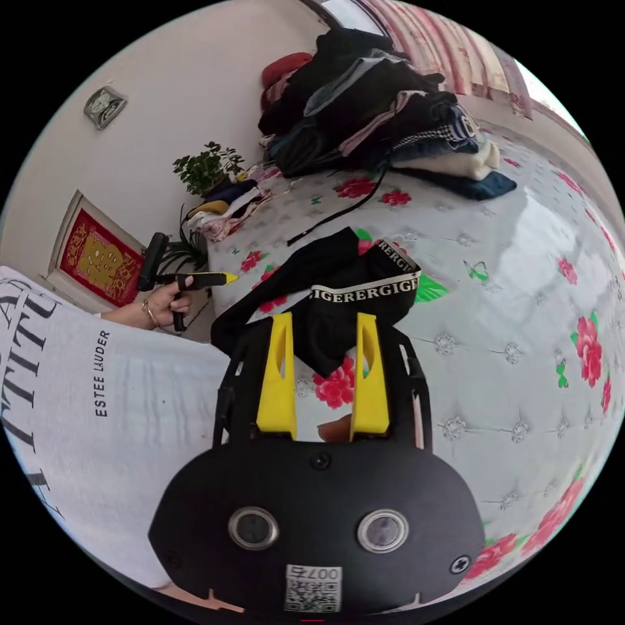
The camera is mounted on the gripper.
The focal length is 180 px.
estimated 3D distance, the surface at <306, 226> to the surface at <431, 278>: 15 inches
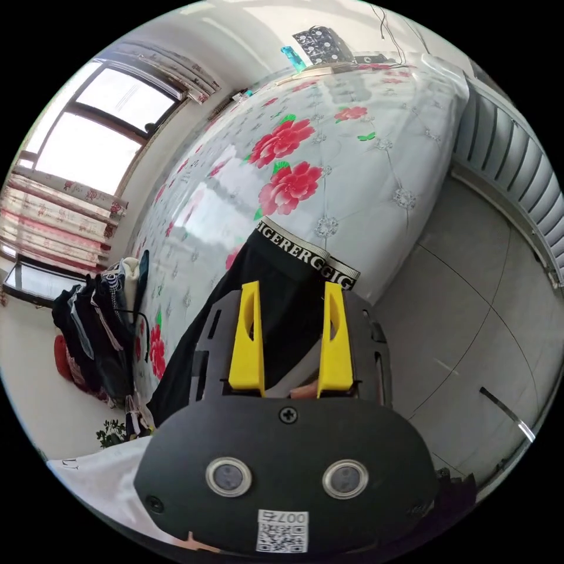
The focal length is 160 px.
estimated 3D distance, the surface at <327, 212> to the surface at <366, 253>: 3 inches
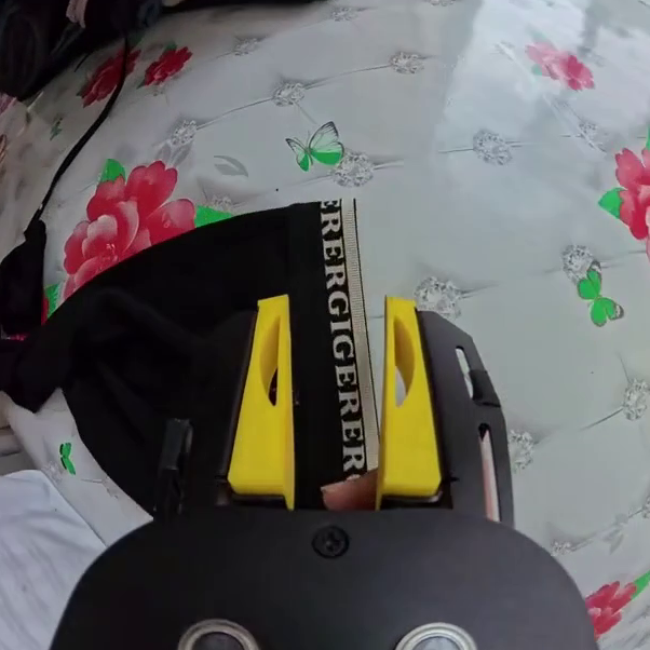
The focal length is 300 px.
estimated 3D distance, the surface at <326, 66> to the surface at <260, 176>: 6 inches
